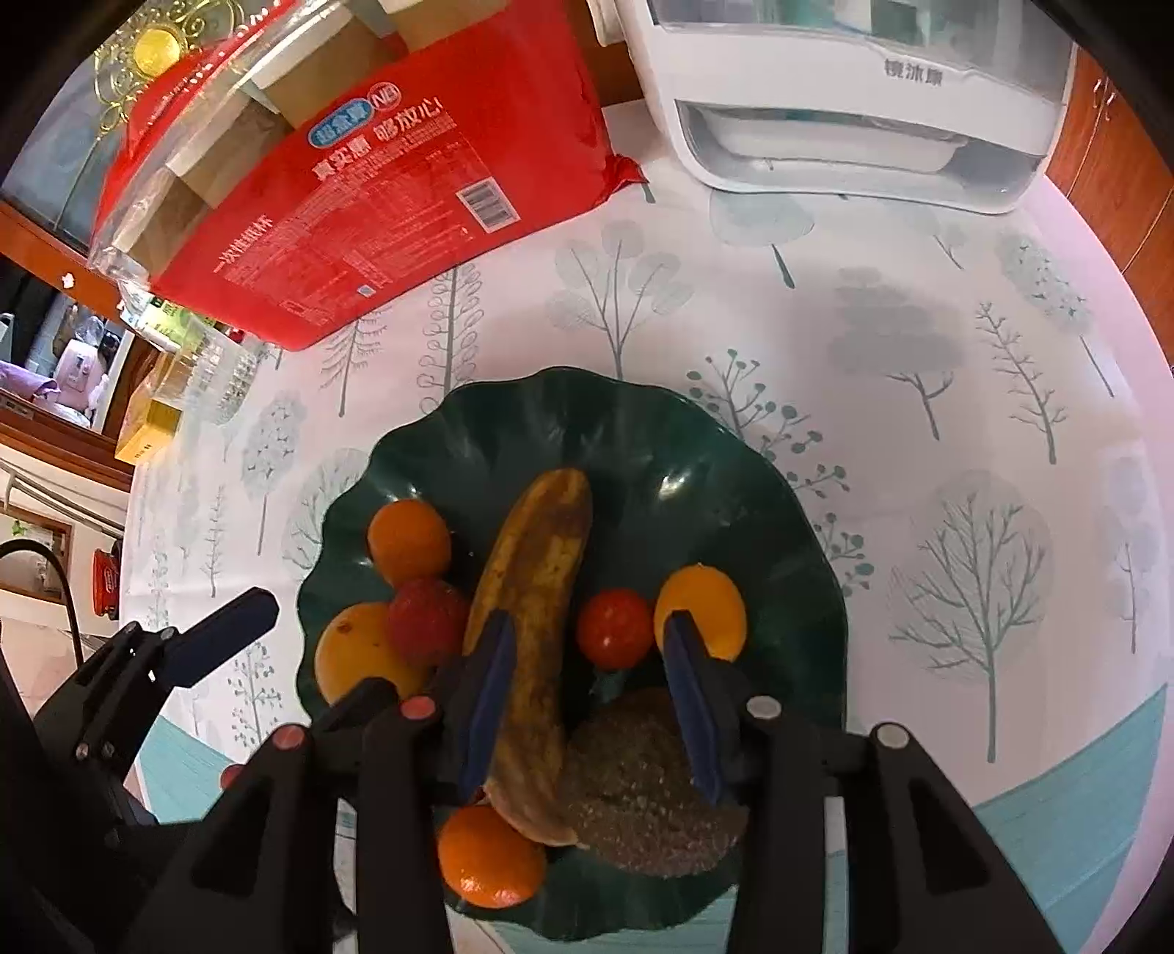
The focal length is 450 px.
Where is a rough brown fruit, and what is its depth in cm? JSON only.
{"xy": [639, 793], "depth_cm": 10.1}
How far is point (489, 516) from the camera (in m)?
0.189
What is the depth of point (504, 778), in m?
0.128
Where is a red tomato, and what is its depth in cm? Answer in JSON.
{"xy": [615, 628], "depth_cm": 14.5}
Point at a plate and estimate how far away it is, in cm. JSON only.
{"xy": [661, 441], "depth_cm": 16.1}
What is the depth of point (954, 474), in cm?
14.3
